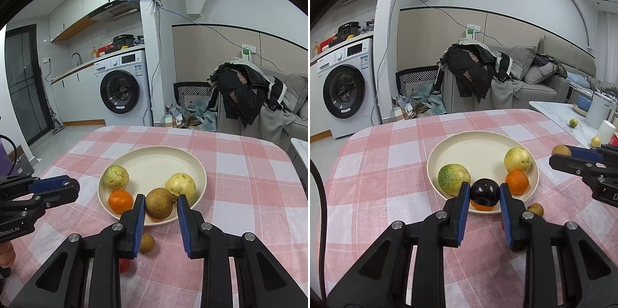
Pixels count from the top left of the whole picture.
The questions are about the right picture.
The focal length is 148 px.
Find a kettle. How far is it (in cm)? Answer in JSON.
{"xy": [600, 111], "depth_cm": 67.2}
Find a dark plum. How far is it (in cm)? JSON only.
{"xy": [484, 195], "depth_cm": 10.9}
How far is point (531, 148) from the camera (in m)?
0.339
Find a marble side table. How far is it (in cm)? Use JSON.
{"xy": [560, 116], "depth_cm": 78.0}
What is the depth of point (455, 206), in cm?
8.4
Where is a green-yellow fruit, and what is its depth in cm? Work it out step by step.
Location: (453, 176)
Edge pixels: (441, 189), (463, 166)
Size in the image = sqrt((463 - 441)**2 + (189 - 166)**2) = 32 px
Actual size ~ 4.5 cm
Depth = focal length * actual size / size in the image = 148 * 4.5 / 32 = 20.8 cm
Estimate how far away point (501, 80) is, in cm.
108.6
